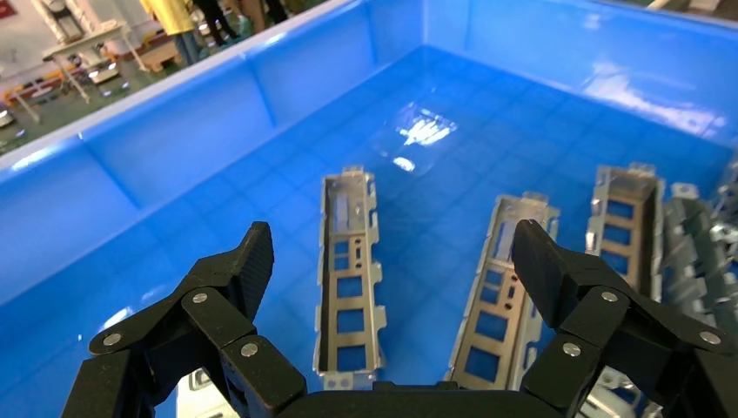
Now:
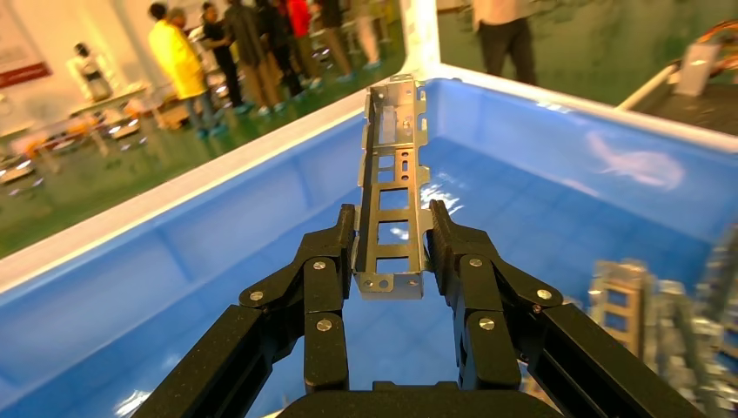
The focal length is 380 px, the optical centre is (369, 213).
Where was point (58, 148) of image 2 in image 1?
[36, 96]
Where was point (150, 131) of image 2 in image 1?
[132, 74]
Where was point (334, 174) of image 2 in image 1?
[300, 86]
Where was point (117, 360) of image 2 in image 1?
[57, 294]
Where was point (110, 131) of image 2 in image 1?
[89, 76]
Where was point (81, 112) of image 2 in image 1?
[54, 56]
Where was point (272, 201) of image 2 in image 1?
[226, 116]
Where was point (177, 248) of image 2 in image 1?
[115, 170]
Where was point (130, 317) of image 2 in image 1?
[70, 248]
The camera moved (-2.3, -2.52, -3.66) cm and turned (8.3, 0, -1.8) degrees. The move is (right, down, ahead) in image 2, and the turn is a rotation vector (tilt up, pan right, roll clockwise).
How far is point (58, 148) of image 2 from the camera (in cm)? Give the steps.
Same point in image 1: (36, 96)
Lens distortion: small
Corrected for the turn = (36, 96) rotated by (-8.3, 0, 1.8) degrees = (50, 144)
Shift in x = 50 - 58 = -8 px, too small to triangulate
Estimated depth ≈ 315.2 cm
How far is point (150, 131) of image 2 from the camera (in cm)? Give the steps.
Same point in image 1: (132, 74)
Lens distortion: small
Corrected for the turn = (132, 74) rotated by (-8.3, 0, 1.8) degrees = (145, 127)
Shift in x = 145 - 150 = -5 px, too small to triangulate
Estimated depth ≈ 322.3 cm
